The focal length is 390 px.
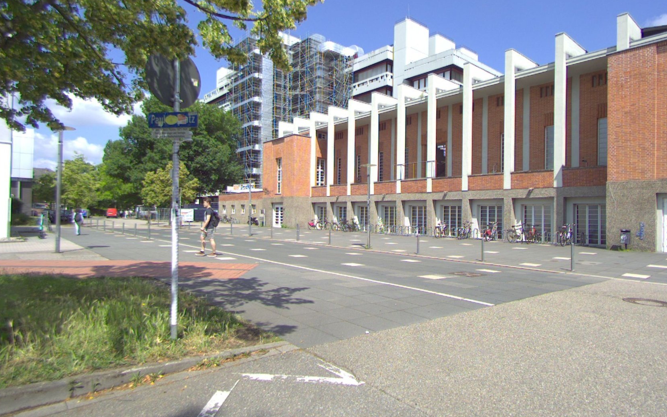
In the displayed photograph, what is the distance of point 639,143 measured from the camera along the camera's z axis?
17693 mm

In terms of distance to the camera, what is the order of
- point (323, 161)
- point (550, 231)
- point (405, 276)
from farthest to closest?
point (323, 161)
point (550, 231)
point (405, 276)

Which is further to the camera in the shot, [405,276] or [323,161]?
[323,161]

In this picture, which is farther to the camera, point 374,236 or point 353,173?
point 353,173

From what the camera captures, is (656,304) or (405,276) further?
(405,276)

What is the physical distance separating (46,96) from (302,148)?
36180 mm

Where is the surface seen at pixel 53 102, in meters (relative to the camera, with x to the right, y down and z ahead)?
(-2.80, -1.02, 3.97)

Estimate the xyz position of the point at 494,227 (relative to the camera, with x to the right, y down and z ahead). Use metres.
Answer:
(9.91, 1.12, 24.26)

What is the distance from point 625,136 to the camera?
1808 cm

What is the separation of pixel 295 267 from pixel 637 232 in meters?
16.5

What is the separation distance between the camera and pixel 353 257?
13.3 m

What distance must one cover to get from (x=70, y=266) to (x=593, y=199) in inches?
930

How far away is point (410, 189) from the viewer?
30.3m

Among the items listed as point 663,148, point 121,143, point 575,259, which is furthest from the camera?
point 121,143

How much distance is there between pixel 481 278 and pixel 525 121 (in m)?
20.6

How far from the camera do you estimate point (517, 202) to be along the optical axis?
24440mm

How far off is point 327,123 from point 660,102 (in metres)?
25.9

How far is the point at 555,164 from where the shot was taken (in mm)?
22279

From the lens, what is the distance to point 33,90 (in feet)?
12.7

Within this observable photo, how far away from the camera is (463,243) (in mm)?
20043

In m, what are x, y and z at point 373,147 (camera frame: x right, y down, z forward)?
(3.42, -5.01, 33.49)

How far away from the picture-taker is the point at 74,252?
40.3 feet

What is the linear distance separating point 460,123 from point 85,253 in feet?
75.9
